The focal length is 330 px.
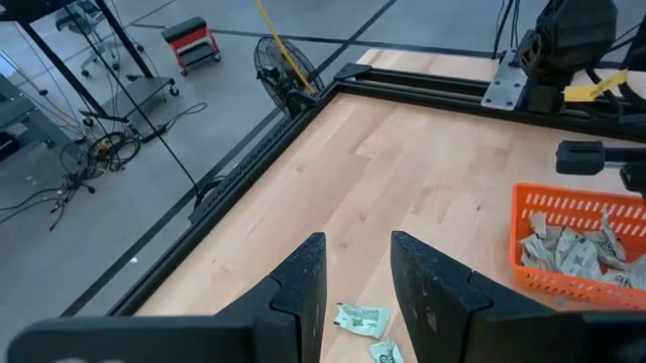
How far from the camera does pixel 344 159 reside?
54.3 cm

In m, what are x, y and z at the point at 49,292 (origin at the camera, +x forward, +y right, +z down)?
(1.606, -1.370, 0.537)

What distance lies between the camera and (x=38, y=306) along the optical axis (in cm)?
156.7

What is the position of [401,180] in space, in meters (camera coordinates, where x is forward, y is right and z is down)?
(0.487, 0.112, -0.006)

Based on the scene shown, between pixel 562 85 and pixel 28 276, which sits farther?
pixel 28 276

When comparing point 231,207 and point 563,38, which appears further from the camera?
point 231,207

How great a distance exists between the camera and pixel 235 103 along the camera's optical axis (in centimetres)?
245.5

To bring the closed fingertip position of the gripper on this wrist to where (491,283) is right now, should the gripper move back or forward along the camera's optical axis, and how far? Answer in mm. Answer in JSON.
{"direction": "back", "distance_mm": 41}

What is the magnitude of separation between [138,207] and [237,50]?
6.167ft

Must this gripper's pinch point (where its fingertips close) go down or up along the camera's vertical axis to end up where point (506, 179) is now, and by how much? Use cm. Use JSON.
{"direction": "up", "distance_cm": 2.6}

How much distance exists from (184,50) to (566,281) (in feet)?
10.812

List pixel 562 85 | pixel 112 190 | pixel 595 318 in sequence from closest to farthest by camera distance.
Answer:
pixel 595 318, pixel 562 85, pixel 112 190

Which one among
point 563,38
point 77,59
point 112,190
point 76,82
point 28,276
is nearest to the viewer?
point 563,38

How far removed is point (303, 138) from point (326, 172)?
107 millimetres

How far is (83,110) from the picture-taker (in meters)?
2.717

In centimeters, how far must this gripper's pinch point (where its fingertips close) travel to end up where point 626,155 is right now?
30.6

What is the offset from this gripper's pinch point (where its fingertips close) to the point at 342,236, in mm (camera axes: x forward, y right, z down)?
(334, 13, 51)

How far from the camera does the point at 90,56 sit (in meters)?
3.493

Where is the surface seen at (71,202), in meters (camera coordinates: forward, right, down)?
(2.080, -1.637, 0.111)

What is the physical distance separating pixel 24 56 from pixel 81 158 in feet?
6.320

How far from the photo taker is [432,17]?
2704mm

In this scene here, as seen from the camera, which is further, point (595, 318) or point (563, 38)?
point (563, 38)

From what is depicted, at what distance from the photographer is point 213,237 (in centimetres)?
49.2

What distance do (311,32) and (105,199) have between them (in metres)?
2.195

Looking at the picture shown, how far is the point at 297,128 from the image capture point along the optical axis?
609mm

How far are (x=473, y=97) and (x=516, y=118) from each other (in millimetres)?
84

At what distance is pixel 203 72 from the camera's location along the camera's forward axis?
2.956 meters
